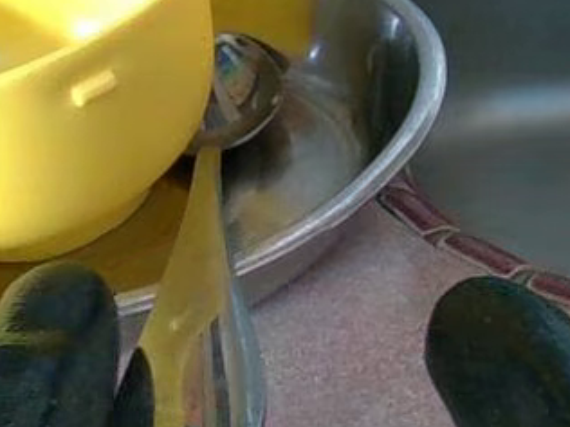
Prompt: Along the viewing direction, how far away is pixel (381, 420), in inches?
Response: Around 5.1 in.

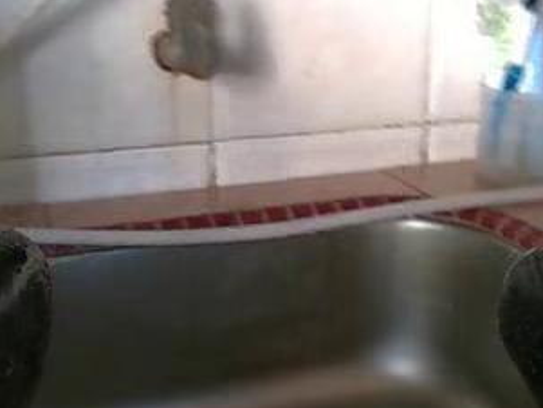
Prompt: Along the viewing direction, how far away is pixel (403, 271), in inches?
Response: Around 20.9 in.

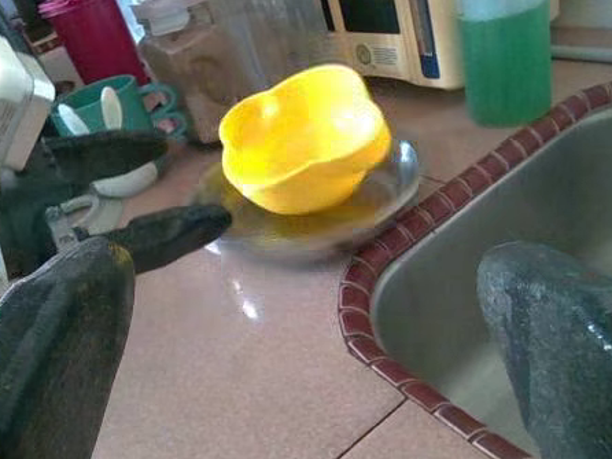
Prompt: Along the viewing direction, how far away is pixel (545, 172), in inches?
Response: Around 16.1 in.

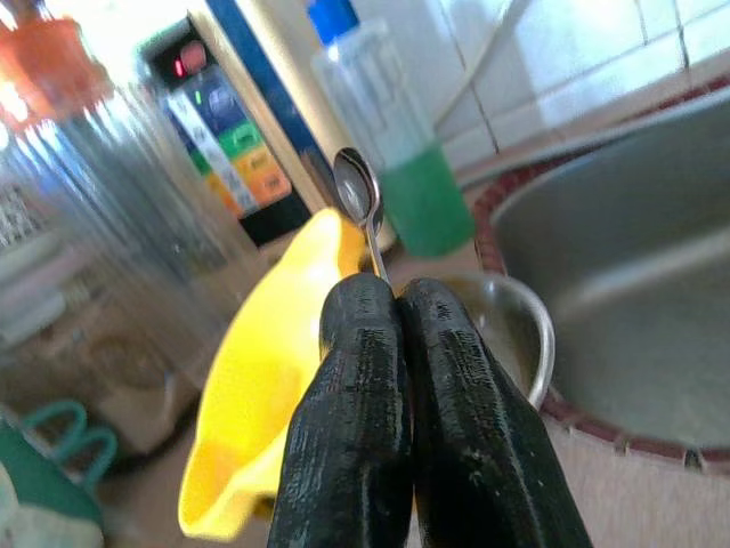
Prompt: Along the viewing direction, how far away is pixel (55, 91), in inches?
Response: Around 9.8 in.

